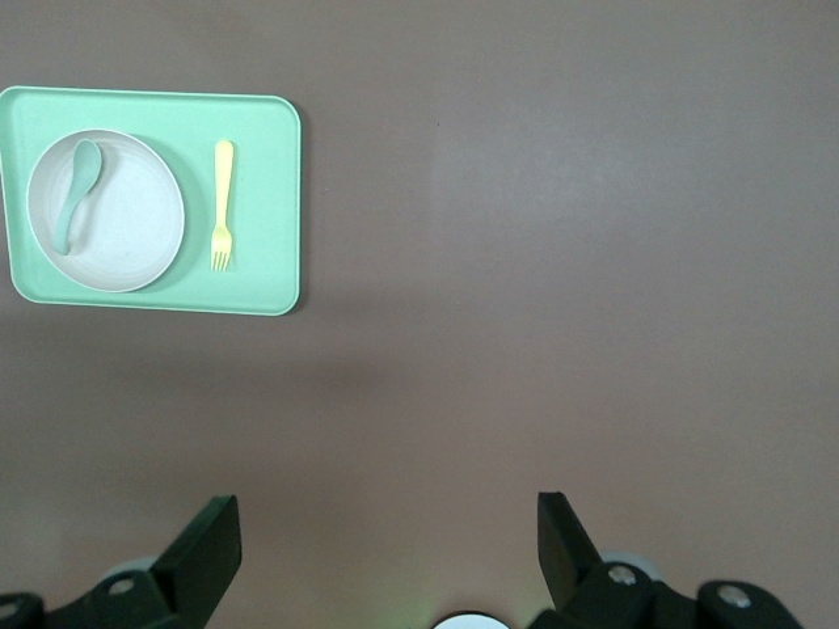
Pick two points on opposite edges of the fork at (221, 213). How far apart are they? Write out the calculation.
Real size ≈ 16.1 cm
Edge pixels: (220, 270), (224, 139)
Size in the image = sqrt((224 - 220)^2 + (270 - 139)^2) = 131 px
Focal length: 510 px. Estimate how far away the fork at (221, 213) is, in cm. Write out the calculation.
Depth = focal length * real size / size in the image = 510 * 16.1 / 131 = 62.7 cm
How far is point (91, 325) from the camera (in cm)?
66.9
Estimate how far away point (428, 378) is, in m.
0.658
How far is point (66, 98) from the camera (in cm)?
61.7
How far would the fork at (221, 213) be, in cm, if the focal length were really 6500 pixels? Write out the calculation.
Depth = focal length * real size / size in the image = 6500 * 16.1 / 131 = 798.9 cm
